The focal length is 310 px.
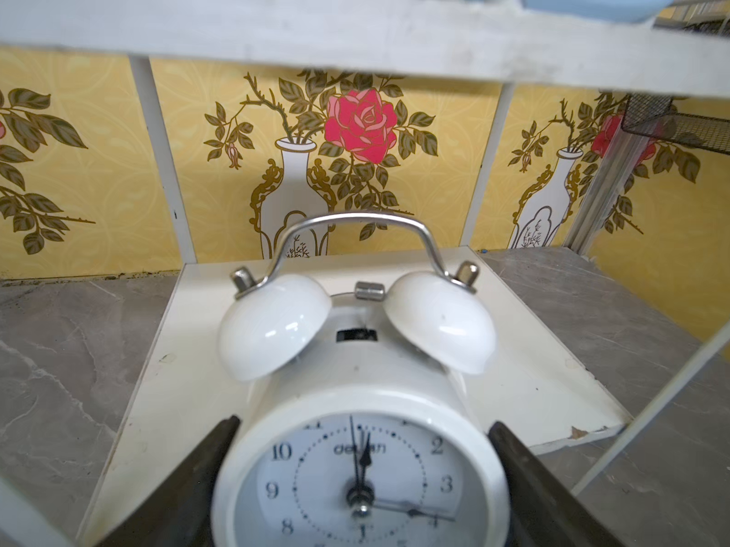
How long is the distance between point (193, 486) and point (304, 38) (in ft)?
0.290

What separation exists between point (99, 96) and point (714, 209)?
38.27 inches

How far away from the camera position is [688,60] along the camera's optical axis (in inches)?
2.85

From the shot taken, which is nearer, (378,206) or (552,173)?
(378,206)

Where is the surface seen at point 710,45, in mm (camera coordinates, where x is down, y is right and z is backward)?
(-50, 80, -72)

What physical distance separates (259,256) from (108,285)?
0.780ft

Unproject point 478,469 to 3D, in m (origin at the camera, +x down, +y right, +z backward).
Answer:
(0.040, 0.025, -0.069)

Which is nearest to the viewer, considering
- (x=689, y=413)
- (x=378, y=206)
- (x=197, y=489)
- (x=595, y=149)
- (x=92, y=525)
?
(x=197, y=489)

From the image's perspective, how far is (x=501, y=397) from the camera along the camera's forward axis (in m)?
0.196

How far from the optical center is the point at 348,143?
1.692ft

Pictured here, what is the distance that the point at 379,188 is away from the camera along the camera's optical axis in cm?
57.5

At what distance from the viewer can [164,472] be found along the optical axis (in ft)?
0.475

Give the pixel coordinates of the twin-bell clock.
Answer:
(360,402)

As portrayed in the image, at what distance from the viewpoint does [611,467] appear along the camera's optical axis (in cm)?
33.7

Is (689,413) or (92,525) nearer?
(92,525)

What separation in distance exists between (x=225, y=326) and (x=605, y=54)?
0.104 metres

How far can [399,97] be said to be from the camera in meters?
0.499

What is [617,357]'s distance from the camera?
465 mm
